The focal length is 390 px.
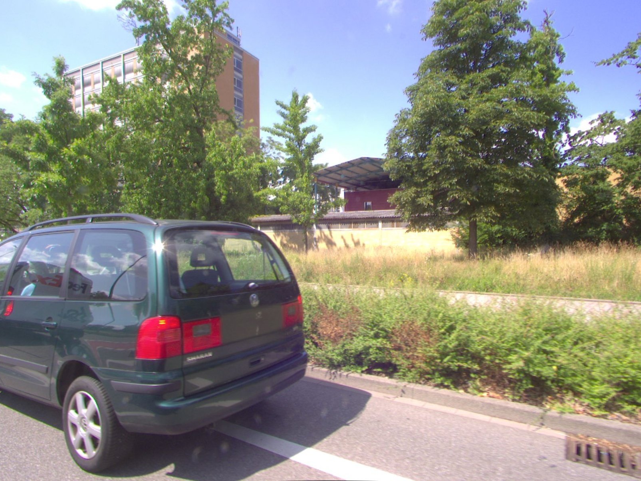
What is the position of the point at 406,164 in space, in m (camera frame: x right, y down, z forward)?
(3.40, -2.89, 15.64)

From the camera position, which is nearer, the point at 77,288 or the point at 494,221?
the point at 77,288

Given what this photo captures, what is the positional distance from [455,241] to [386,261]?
41.9 feet

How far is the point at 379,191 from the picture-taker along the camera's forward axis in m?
52.7

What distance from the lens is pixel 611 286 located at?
935 centimetres

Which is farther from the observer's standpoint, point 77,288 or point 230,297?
point 230,297

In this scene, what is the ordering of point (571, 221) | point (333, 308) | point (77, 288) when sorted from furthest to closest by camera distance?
point (571, 221), point (333, 308), point (77, 288)

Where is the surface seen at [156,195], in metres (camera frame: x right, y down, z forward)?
(-8.89, -2.32, 21.55)

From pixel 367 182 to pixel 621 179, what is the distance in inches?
1550

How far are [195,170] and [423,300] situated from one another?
20.1 meters

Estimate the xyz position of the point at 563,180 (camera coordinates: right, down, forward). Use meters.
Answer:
(11.68, -2.74, 18.72)

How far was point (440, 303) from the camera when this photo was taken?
471 cm

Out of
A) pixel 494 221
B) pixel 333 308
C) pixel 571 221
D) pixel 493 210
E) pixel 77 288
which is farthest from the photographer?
pixel 571 221

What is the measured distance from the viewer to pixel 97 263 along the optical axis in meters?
3.06

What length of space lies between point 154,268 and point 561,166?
75.7 feet

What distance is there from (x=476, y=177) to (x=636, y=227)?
9636 mm

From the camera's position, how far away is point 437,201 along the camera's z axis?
1585 cm

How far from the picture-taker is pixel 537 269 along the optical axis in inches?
447

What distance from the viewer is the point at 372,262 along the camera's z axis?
46.3 feet

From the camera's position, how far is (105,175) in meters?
10.2

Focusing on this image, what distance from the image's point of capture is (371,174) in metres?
51.3

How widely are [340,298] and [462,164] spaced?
9961 millimetres

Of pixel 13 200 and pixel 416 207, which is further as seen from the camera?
pixel 13 200
